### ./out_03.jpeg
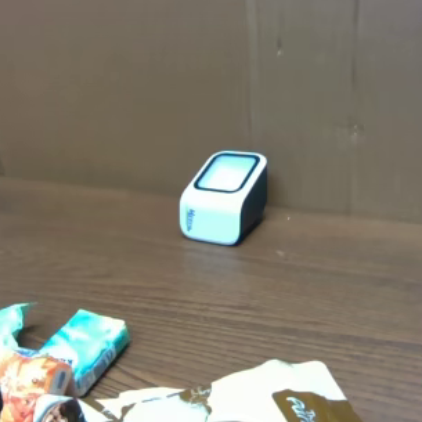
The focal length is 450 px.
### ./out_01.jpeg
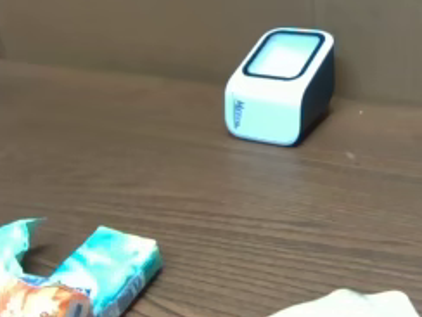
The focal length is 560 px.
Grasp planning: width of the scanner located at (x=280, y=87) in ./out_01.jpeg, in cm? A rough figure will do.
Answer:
12 cm.
